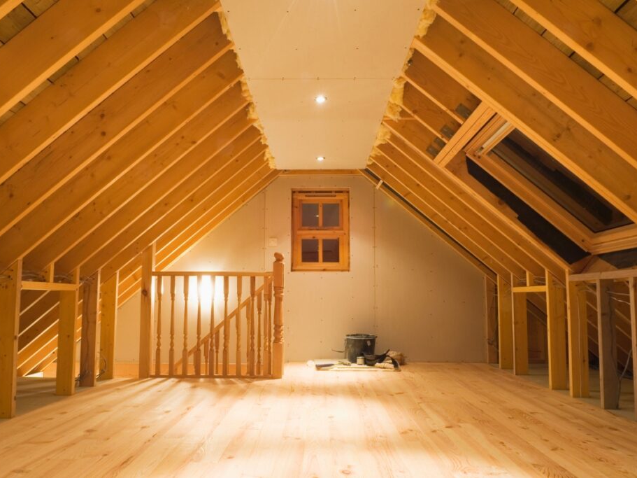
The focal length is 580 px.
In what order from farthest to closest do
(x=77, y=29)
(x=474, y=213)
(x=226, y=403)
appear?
(x=474, y=213)
(x=226, y=403)
(x=77, y=29)

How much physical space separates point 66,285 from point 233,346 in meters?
2.92

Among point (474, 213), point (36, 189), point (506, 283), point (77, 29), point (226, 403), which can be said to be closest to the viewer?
point (77, 29)

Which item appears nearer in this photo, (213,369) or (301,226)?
(213,369)

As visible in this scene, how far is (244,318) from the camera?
7.00 m

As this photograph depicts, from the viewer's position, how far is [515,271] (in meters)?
5.84

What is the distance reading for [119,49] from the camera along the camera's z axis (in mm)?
2888

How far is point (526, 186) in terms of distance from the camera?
13.9ft

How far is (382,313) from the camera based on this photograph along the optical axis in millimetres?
7137

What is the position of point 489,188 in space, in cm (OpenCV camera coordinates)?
(132, -39, 453)

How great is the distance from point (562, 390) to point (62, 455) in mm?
3900

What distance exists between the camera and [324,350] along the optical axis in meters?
7.05

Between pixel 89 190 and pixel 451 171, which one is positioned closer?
pixel 89 190

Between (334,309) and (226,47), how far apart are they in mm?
4305

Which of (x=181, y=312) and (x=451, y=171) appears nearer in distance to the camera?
(x=451, y=171)

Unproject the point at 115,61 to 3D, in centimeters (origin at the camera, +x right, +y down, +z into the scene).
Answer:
(-102, -89, 288)

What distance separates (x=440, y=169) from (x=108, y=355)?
3417mm

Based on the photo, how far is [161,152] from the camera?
13.4 ft

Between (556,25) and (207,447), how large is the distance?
2596 millimetres

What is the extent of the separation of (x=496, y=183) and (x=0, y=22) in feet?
11.4

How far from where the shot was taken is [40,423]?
355 centimetres

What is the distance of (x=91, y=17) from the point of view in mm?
2428

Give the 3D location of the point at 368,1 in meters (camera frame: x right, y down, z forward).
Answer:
(0.24, -1.15, 2.81)
